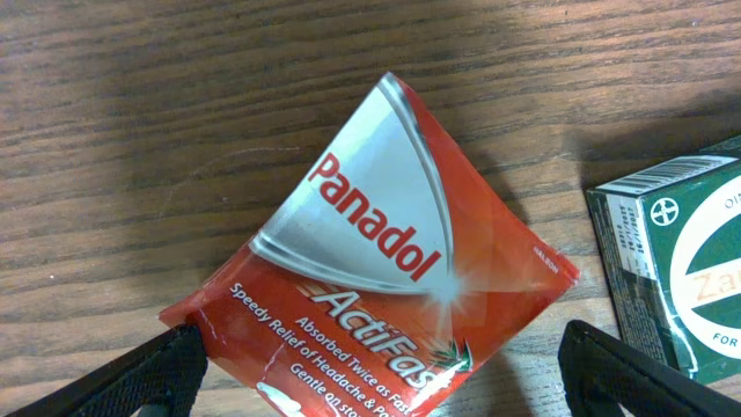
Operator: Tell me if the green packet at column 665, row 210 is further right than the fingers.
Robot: Yep
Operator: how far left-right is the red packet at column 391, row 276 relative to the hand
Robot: Right 0.2 inches
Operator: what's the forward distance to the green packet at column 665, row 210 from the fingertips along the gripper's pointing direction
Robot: 0.8 inches
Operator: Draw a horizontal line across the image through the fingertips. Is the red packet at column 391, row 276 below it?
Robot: Nope
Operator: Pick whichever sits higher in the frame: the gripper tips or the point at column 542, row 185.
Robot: The point at column 542, row 185
